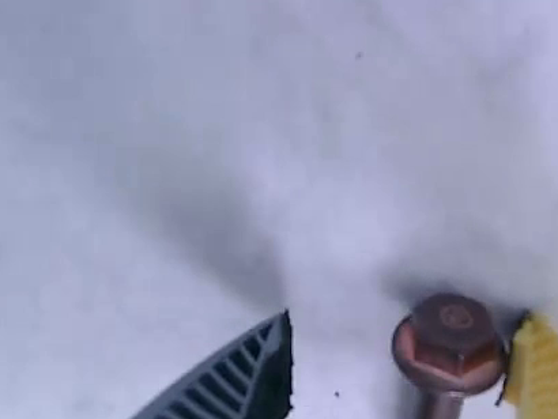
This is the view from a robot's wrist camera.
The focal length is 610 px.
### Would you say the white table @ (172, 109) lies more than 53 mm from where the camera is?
yes

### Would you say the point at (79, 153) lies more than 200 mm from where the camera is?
no

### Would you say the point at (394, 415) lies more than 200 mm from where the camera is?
no

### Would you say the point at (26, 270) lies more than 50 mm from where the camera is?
yes

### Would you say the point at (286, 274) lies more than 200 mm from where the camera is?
no

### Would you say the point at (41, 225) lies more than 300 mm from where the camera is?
no

